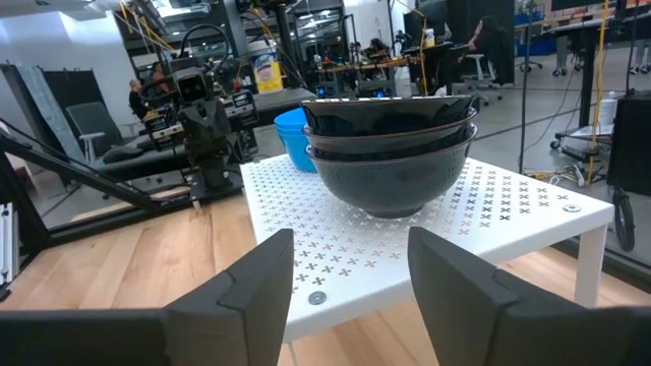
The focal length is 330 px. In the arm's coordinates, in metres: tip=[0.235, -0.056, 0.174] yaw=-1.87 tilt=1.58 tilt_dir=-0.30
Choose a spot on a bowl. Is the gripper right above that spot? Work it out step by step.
Bowl: pixel (388, 187)
Spot straight below the gripper: below the picture
Error right in the picture ~ 0.026 m
Error up in the picture ~ 0.091 m
Picture right, in the arm's axes = (cos(yaw), sin(yaw)) = (cos(-1.87), sin(-1.87)) = (-0.295, -0.956)
Picture up, in the arm's axes = (-sin(yaw), cos(yaw)) = (0.956, -0.295)
Move = error right * picture right + error up * picture up = 0.026 * (-0.295, -0.956) + 0.091 * (0.956, -0.295) = (0.079, -0.052) m
Goal = tip + move = (0.235, -0.056) + (0.079, -0.052) = (0.314, -0.108) m
Distance to move = sqrt(0.079**2 + (-0.052)**2) = 0.095 m
Lined up (within 0.02 m)? 0.095 >= 0.02, so no
